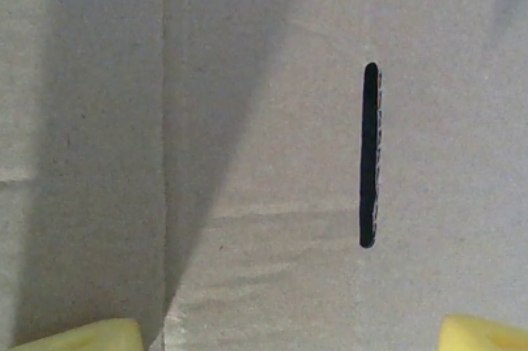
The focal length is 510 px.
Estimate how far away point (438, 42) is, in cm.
13.1
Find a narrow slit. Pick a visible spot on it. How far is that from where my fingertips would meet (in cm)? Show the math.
Where the fingertips would meet: pixel (286, 346), depth ≈ 9.3 cm
Narrow slit: pixel (370, 127), depth ≈ 12.1 cm
Ahead = object depth - fingertip depth = 12.1 - 9.3 = 2.8 cm
Right of the fingertips ≈ 2.0 cm
Down from the fingertips ≈ -4.1 cm
Straight-line distance = √(ahead² + right² + down²) = √(2.8² + 2.0² + (-4.1)²) = 5.4 cm
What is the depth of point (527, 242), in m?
0.15
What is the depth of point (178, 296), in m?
0.10
